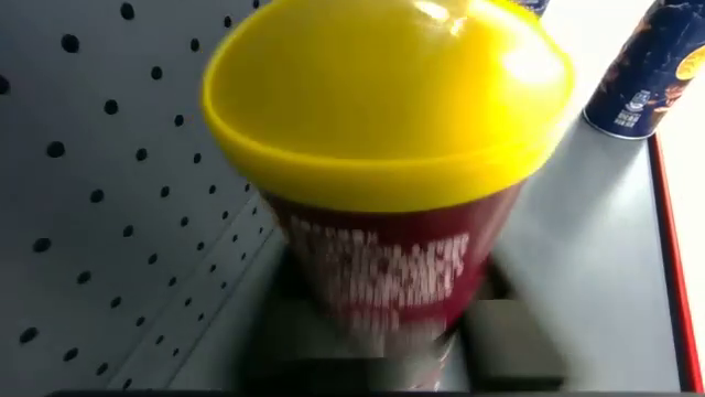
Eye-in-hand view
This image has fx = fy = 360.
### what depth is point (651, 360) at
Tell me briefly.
About 21.5 cm.

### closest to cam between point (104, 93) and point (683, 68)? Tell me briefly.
Point (104, 93) is closer to the camera.

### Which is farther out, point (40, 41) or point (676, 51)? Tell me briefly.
That's point (676, 51).

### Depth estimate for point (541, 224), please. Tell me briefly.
Point (541, 224) sits about 28.5 cm away.

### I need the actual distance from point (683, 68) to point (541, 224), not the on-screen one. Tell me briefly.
Best guess: 16.6 cm.

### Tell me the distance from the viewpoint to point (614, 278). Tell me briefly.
It's 25.1 cm away.

